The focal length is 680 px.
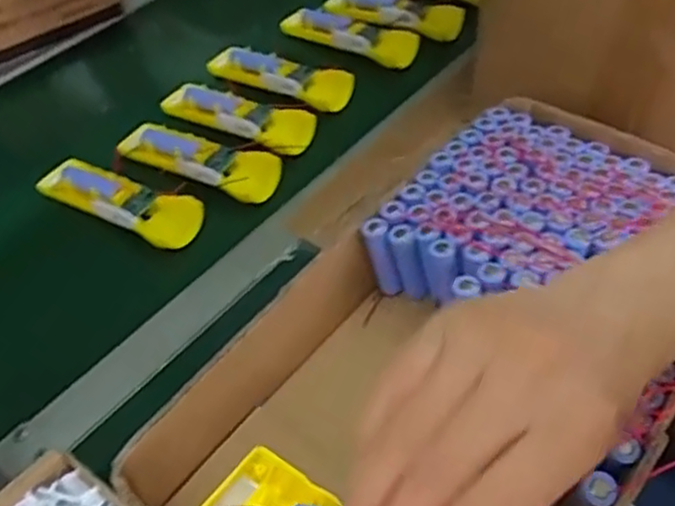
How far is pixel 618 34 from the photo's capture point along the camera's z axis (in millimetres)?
522

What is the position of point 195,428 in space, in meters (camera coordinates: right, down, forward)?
(-0.083, 0.103, 0.395)

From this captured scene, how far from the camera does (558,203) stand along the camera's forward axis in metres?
0.474

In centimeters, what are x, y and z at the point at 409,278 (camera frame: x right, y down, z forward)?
(5.3, 1.9, 49.3)

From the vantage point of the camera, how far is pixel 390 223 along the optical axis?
47.9 cm

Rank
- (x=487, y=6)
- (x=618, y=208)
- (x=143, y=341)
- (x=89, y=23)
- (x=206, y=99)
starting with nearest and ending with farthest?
(x=618, y=208) < (x=143, y=341) < (x=487, y=6) < (x=206, y=99) < (x=89, y=23)

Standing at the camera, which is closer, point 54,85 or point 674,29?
point 674,29

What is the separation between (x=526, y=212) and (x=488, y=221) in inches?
1.09

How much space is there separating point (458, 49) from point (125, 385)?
1.642 feet

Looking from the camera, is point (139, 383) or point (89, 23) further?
point (89, 23)

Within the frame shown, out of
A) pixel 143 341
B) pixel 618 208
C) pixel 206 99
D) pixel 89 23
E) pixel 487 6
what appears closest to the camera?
pixel 618 208

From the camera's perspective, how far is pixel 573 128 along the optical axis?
0.526 m

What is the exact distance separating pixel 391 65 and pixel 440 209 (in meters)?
0.271

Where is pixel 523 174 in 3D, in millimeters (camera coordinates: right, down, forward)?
(136, -57, 495)

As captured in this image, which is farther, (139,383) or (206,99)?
(206,99)

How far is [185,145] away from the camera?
61.6 cm

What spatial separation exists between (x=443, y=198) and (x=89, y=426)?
295mm

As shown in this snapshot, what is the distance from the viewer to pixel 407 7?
0.740 m

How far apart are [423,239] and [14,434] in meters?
0.307

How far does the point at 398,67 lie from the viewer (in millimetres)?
696

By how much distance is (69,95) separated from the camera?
828 mm

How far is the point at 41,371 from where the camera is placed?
859mm

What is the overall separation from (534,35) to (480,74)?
0.065 meters
